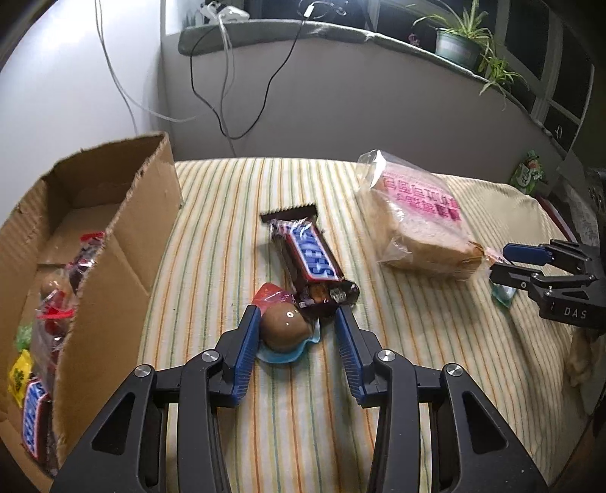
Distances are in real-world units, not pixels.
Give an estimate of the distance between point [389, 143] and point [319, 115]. Close to 0.206 meters.
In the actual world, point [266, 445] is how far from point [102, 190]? roughly 0.244 meters
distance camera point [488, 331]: The depth is 0.125 meters.
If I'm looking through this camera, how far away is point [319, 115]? Its depth is about 0.486 meters.
